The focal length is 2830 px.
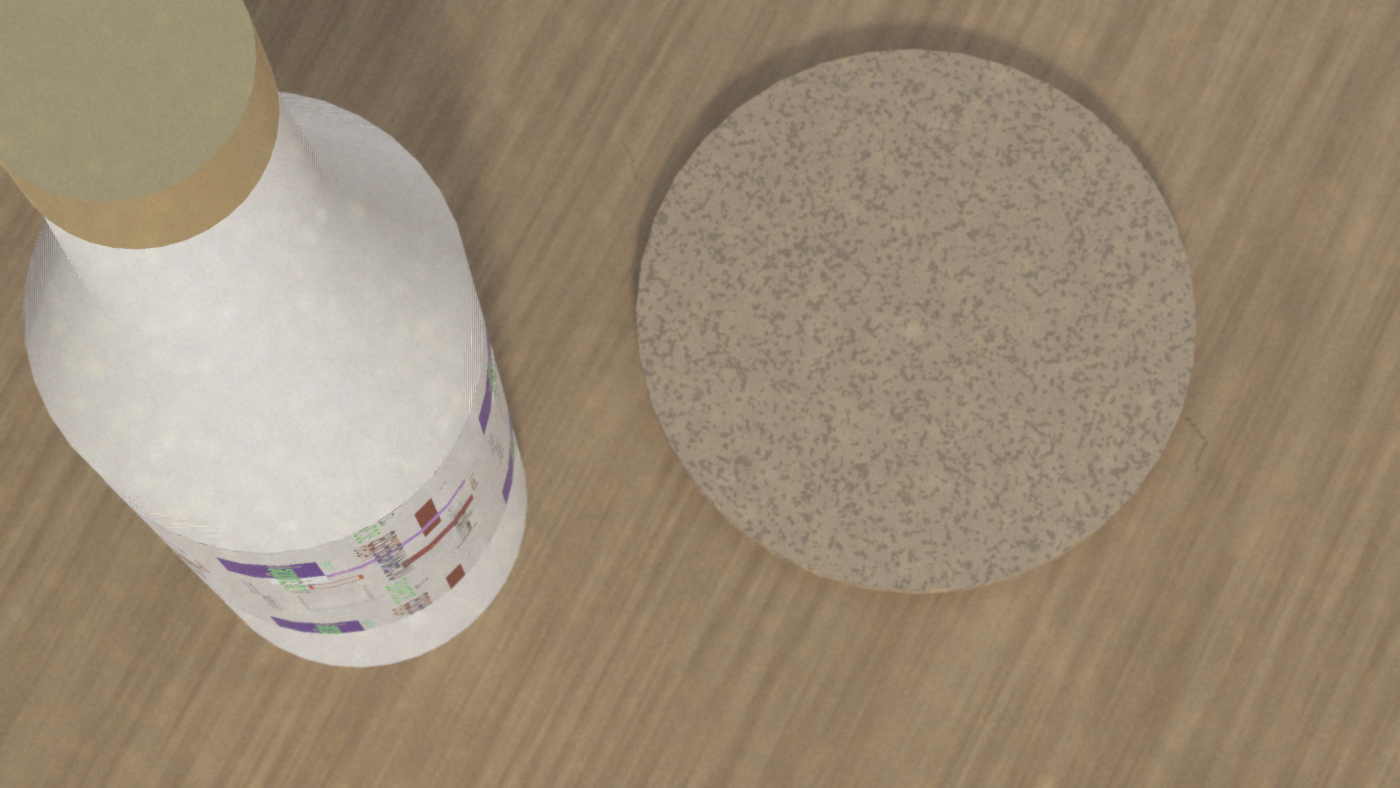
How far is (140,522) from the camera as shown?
51.3cm

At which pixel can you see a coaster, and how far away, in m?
(915, 321), 0.518 m

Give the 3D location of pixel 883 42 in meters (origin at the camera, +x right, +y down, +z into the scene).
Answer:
(0.035, -0.066, 0.535)

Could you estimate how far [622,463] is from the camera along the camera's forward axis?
516mm

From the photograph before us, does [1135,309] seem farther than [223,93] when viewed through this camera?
Yes

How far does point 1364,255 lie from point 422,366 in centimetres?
22.5

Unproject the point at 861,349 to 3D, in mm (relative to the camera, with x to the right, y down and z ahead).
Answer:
(30, -8, 517)

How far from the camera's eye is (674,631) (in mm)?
509

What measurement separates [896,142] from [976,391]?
5.0 cm

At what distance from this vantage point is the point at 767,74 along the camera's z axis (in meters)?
0.534

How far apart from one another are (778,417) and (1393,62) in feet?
0.447

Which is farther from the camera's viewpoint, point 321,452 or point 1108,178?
point 1108,178

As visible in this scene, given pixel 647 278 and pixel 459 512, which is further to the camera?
pixel 647 278

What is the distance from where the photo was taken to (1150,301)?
52.0 cm

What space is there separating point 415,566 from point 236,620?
0.273ft

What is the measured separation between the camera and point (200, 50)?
0.951 ft

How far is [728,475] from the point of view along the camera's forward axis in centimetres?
51.2

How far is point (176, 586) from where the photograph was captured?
0.511 meters
